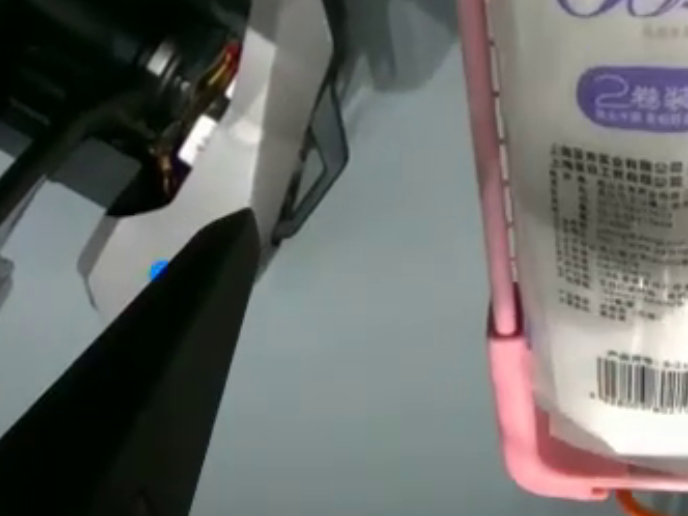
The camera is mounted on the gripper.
> Give me the depth of the surface at x=676, y=264. Give it in centimeters.
13 cm
> Which lies at the greater depth: the surface at x=322, y=278 or the surface at x=606, y=430?
the surface at x=322, y=278
> Which one's nearer, the pink cart at pixel x=519, y=403 or the surface at x=311, y=284?
the pink cart at pixel x=519, y=403
